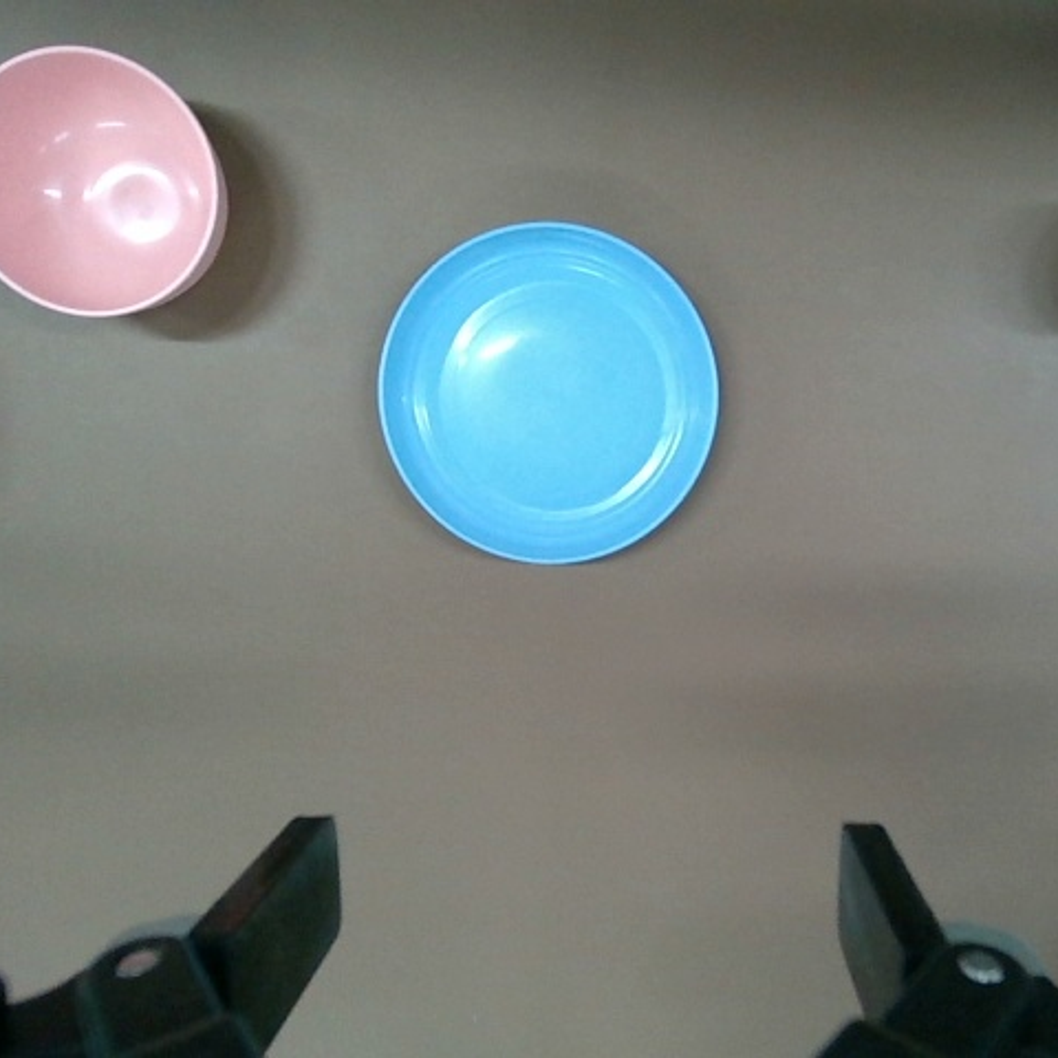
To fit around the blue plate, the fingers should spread 0.198 meters.
